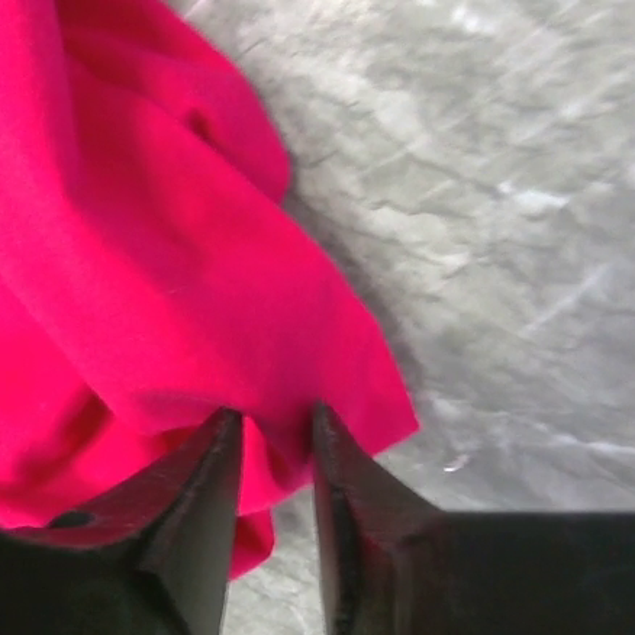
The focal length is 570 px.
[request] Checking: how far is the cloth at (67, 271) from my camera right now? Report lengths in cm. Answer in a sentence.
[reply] Its depth is about 12.4 centimetres.
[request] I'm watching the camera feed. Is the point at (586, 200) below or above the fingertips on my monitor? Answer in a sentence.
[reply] The point at (586, 200) appears above the fingertips in the picture.
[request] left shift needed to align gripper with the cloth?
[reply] Yes
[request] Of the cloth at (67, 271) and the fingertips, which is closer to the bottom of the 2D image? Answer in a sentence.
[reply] The fingertips are nearer the bottom of the 2D image than the cloth at (67, 271).
